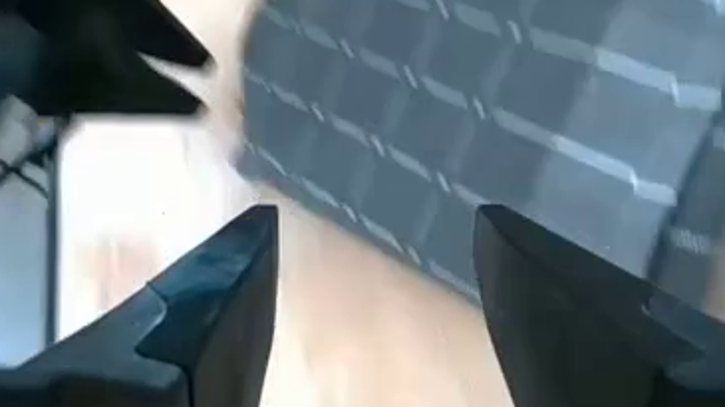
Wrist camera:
Input: Q: how far are the fingertips from the towel near (x=543, y=90)?
A) 13 centimeters B) 8 centimeters
Output: A
